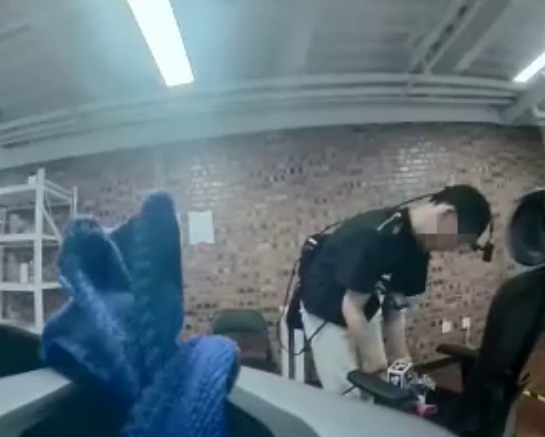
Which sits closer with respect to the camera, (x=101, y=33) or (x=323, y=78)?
(x=101, y=33)

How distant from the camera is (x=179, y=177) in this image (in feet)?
8.298

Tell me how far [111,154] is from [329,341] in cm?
246.4

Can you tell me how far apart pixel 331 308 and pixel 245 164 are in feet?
5.668

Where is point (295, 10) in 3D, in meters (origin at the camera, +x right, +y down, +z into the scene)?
(0.261, -1.438, 1.857)

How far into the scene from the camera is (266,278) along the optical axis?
250.9 cm

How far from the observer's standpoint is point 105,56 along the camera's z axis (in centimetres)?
192.9

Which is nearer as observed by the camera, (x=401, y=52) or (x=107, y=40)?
(x=107, y=40)

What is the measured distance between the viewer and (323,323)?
1263 mm

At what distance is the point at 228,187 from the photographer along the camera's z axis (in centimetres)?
258.6

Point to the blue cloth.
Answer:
[139, 341]

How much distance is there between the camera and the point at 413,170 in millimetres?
2916

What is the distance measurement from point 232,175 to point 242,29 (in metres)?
1.254

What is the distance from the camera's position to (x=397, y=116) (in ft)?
9.687

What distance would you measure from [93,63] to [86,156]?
0.985 metres

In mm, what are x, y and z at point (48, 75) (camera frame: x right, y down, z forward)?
(-1958, -1405, 1921)

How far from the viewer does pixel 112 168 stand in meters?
2.438
